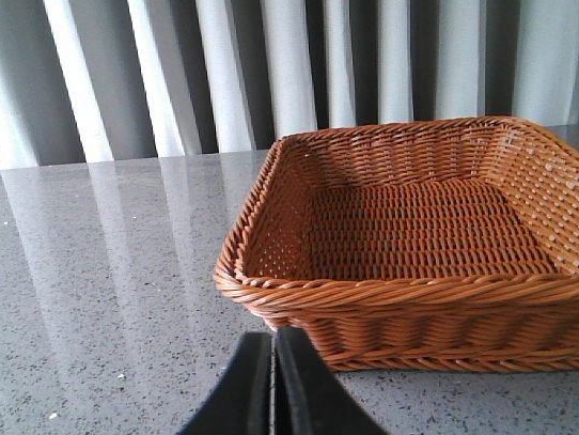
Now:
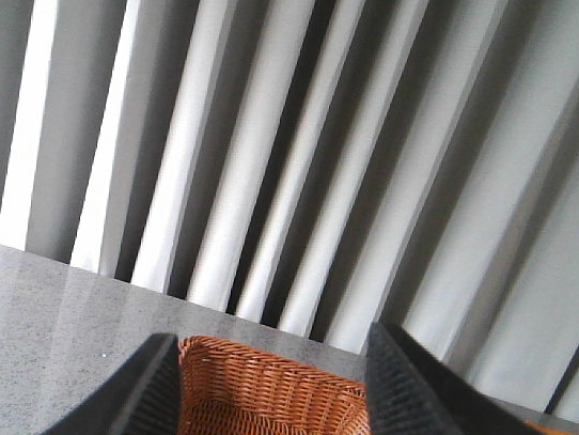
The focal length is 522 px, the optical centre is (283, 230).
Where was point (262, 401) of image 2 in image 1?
[380, 172]
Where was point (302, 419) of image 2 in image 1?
[430, 173]
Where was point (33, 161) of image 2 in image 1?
[83, 65]
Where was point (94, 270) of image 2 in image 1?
[181, 153]
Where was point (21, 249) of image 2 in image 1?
[111, 160]
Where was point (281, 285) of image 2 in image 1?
[365, 93]
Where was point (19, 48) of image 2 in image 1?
out of view
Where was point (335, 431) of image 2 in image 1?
[471, 172]
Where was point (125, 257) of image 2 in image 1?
[205, 131]
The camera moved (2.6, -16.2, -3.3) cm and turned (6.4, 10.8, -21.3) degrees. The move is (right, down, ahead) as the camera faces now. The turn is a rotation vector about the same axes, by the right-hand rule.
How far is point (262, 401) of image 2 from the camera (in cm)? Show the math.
Same point in image 1: (380, 172)
Lens distortion: small
Corrected for the turn = (380, 172) rotated by (-6.4, -10.8, 21.3) degrees = (286, 250)
Parallax in y = 250 - 401 = -151 px
Pixels from centre = 250 - 230 = 20 px
Depth = (focal length * move down - pixels from centre * move ahead) / parallax = (522 * (-16.2) - 20 * (-3.3)) / (-151) = (-8456.4 - (-66)) / (-151) = -8390.4 / (-151) = 55.6 cm
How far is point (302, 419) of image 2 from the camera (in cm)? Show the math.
Same point in image 1: (430, 173)
Lens distortion: small
Corrected for the turn = (430, 173) rotated by (-6.4, -10.8, 21.3) degrees = (330, 269)
Parallax in y = 269 - 419 = -150 px
Pixels from centre = 269 - 230 = 39 px
Depth = (focal length * move down - pixels from centre * move ahead) / parallax = (522 * (-16.2) - 39 * (-3.3)) / (-150) = (-8456.4 - (-128.7)) / (-150) = -8327.7 / (-150) = 55.5 cm
